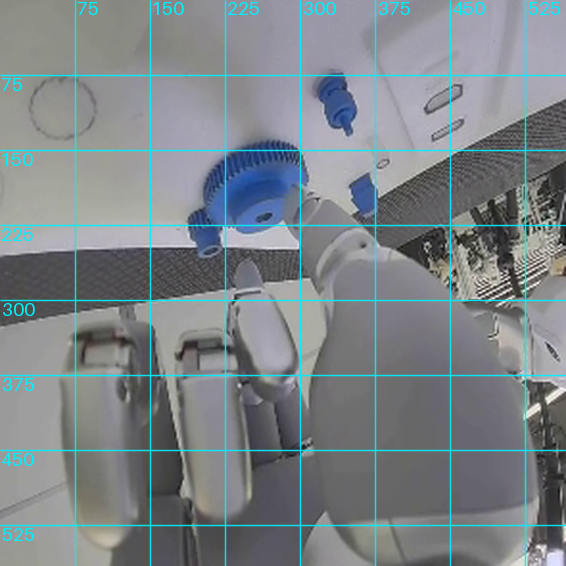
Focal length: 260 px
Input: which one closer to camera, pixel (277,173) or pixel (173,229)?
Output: Pixel (277,173).
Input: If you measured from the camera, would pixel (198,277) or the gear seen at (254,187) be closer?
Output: The gear seen at (254,187).
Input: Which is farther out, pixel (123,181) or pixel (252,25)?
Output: Pixel (123,181).
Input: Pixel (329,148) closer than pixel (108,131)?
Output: No.
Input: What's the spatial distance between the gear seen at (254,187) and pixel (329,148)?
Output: About 0.052 m.
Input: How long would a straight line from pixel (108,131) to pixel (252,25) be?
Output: About 0.061 m.
